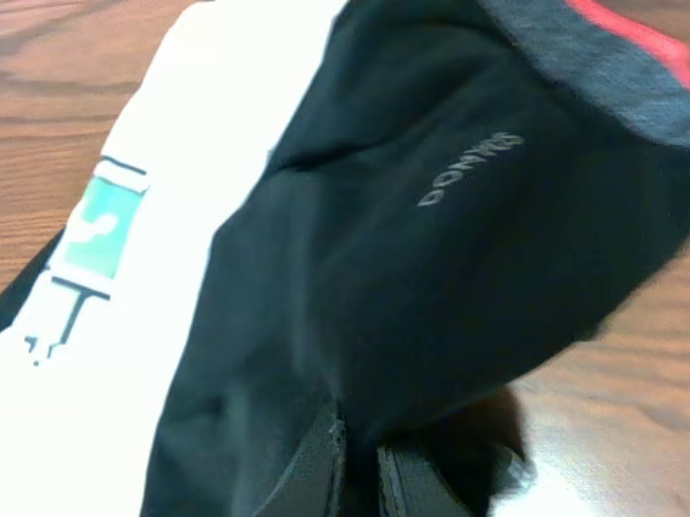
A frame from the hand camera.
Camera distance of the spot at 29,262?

The camera is 326 mm from the spot at 29,262.

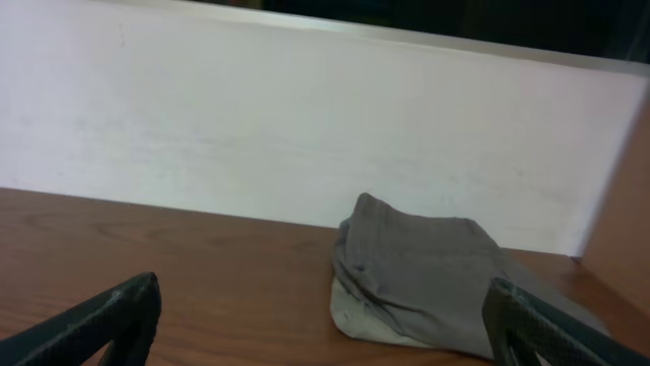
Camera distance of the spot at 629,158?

The camera is 591 mm from the spot at 629,158.

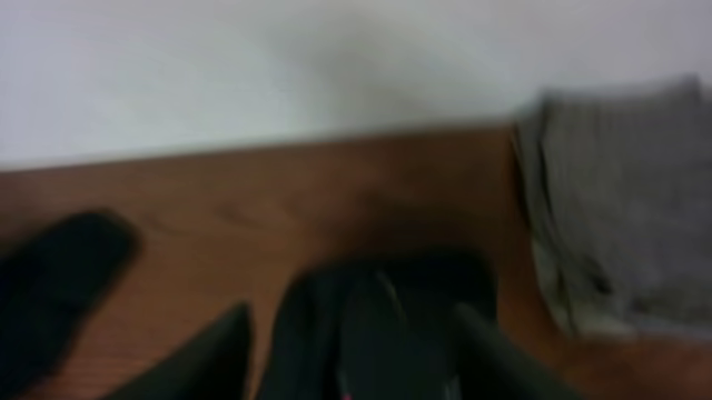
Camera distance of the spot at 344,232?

The camera is 467 mm from the spot at 344,232.

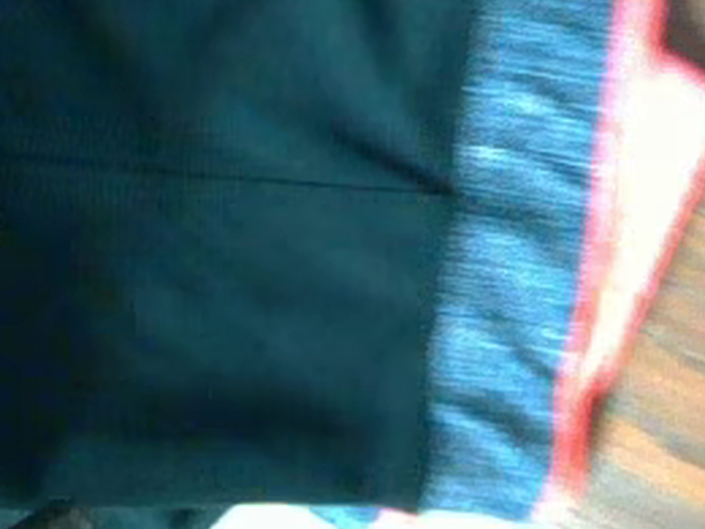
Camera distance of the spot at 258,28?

The camera is 252 mm from the spot at 258,28.

